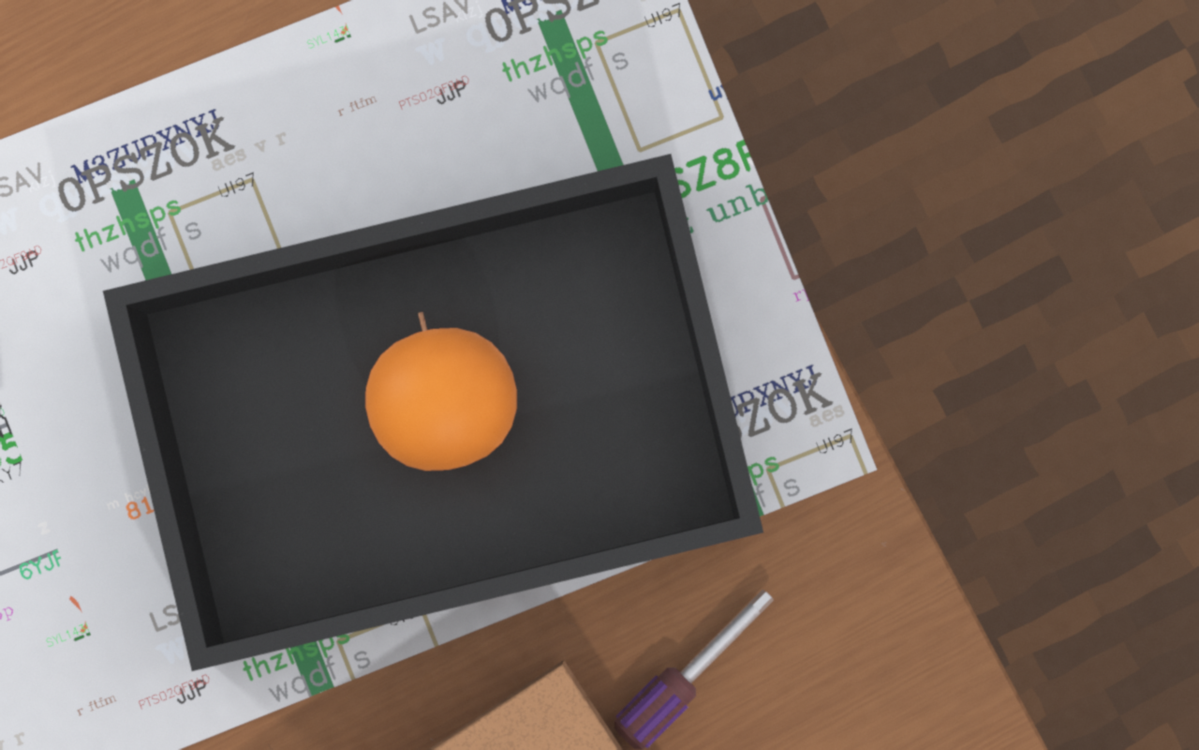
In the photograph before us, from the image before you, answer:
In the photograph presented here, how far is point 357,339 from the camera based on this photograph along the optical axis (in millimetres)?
1605

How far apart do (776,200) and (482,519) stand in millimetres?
926

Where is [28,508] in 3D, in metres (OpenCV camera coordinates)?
(-0.306, 0.072, 1.604)

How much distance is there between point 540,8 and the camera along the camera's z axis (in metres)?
1.616

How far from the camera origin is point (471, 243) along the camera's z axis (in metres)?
1.607

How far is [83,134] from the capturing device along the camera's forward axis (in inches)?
63.52

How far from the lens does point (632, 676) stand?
1.600 meters

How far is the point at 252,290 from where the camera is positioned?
5.269ft

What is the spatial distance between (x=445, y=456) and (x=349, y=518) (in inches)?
3.52

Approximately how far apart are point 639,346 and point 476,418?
0.387 feet

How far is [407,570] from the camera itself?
159.9cm

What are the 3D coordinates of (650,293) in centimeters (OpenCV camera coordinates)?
(2.7, -4.3, 160.6)

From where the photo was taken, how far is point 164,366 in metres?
1.604

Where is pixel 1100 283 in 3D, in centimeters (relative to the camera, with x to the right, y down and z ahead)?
(41.3, -7.5, 247.0)

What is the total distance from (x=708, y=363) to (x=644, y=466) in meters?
0.094

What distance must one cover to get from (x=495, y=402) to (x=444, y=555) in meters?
0.107

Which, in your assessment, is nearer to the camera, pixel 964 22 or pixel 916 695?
pixel 916 695

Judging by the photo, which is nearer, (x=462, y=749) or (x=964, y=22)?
(x=462, y=749)

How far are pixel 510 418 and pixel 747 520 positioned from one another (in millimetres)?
135

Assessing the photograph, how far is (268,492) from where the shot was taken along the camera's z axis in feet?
5.252

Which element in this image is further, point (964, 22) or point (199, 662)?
point (964, 22)
